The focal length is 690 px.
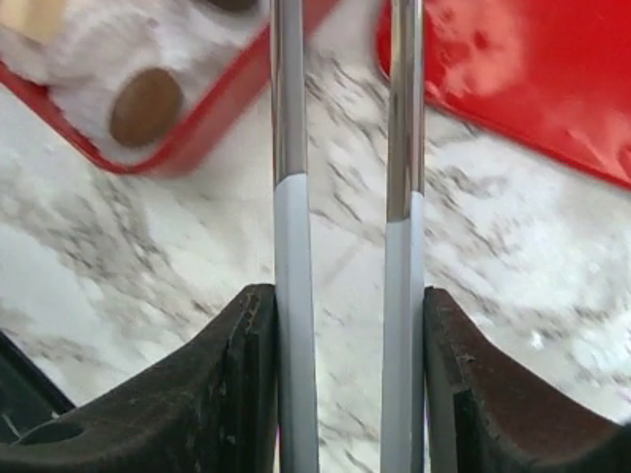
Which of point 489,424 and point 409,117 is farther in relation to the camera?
point 409,117

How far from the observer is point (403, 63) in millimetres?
150

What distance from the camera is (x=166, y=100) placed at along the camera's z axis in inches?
11.80

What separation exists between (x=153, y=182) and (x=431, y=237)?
0.13 meters

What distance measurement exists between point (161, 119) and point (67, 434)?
24.0 centimetres

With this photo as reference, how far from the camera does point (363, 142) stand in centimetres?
31.3

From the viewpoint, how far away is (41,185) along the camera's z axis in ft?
1.07

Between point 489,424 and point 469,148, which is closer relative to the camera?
point 489,424

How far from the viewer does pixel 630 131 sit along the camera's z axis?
0.981 feet

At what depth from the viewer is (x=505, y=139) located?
0.31 meters

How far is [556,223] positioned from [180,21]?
190 mm

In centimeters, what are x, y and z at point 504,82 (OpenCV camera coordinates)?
(8.6, -7.0, 30.3)

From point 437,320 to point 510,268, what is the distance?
0.676 ft

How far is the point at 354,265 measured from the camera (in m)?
0.32

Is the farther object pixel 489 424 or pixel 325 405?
pixel 325 405

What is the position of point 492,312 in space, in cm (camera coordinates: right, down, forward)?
(8.3, 3.5, 31.3)

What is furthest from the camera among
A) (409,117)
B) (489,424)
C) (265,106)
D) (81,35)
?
(265,106)

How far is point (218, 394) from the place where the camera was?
0.09 m

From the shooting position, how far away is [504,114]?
0.30 m

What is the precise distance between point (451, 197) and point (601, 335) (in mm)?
95

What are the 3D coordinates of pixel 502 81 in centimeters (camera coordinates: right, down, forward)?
(8.5, -7.1, 30.3)

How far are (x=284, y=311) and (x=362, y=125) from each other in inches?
7.76

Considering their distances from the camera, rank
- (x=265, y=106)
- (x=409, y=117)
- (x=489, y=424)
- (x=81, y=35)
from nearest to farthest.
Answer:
(x=489, y=424)
(x=409, y=117)
(x=81, y=35)
(x=265, y=106)
